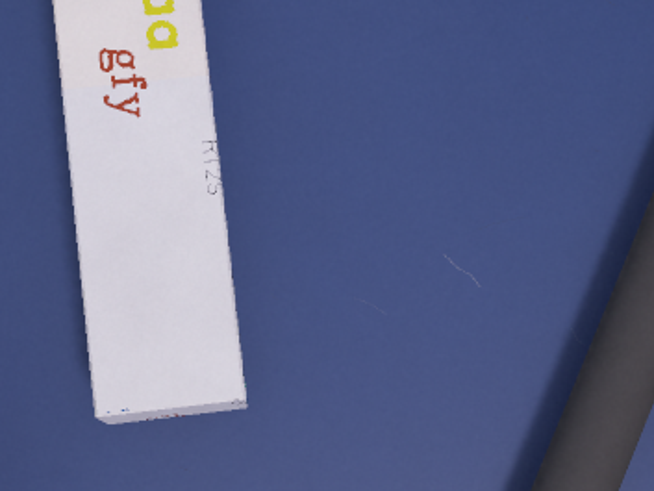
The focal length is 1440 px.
Could you check if pixel (601,278) is closer to the camera than 30 centimetres? Answer in JSON.
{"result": false}
Can you tell how far pixel (610,371) is from the camera in centimetres? A rough figure will do. Answer in JSON.
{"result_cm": 43}
what is distance of pixel (102,180) to the camera
Use centimetres. A rough figure will do. Answer in JSON.
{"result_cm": 42}
If I'm looking through this camera, how far away is pixel (616,325) in centimetres? A rough figure will do. Answer in JSON.
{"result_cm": 44}
